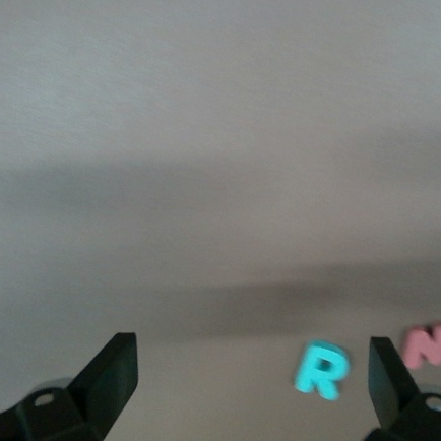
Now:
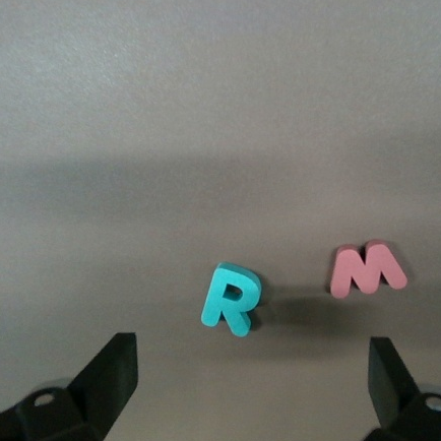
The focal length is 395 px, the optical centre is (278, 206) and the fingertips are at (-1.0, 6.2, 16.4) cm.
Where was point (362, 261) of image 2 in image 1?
[430, 340]
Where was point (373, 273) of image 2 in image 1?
[439, 350]
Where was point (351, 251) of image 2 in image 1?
[420, 332]
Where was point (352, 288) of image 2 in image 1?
[420, 358]
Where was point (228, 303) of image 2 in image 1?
[320, 373]
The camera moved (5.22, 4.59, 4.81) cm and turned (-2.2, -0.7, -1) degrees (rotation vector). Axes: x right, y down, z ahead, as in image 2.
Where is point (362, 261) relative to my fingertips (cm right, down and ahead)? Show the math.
In image 1: (430, 340)
Lens distortion: small
With the camera's turn undone = (430, 340) rotated by (2.2, 0.7, 1) degrees = (431, 327)
Parallax in x = 431 − 362 = 69 px
Pixels from centre = 431 − 278 = 153 px
Depth = (focal length × move right − pixels from centre × move ahead) / parallax = (395 × 5.22 − 153 × 4.81) / 69 = (2061.9 − 735.93) / 69 = 1325.97 / 69 = 19.2 cm
Right of the camera = (x − centre x) × depth / focal length = (362 − 278) × 19.2 / 395 = 4.1 cm
Down from the camera = (y − centre y) × depth / focal length = (261 − 206) × 19.2 / 395 = 2.7 cm
Offset = (right, down, depth) − fingertips = (4.1, 2.7, 19.2) − (-1.0, 6.2, 16.4) = (5.1, -3.5, 2.8) cm
Between the fingers? no
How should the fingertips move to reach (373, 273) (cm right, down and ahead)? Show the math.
In image 1: (439, 350)
Lens distortion: small
With the camera's turn undone = (439, 350) rotated by (2.2, 0.7, 1) degrees = (440, 337)
Parallax in x = 440 − 373 = 67 px
Pixels from centre = 440 − 278 = 162 px
Depth = (focal length × move right − pixels from centre × move ahead) / parallax = (395 × 5.22 − 162 × 4.81) / 67 = (2061.9 − 779.22) / 67 = 1282.68 / 67 = 19.1 cm
Right of the camera = (x − centre x) × depth / focal length = (373 − 278) × 19.1 / 395 = 4.6 cm
Down from the camera = (y − centre y) × depth / focal length = (273 − 206) × 19.1 / 395 = 3.2 cm
Offset = (right, down, depth) − fingertips = (4.6, 3.2, 19.1) − (-1.0, 6.2, 16.4) = (5.6, -3.0, 2.7) cm
Between the fingers? no
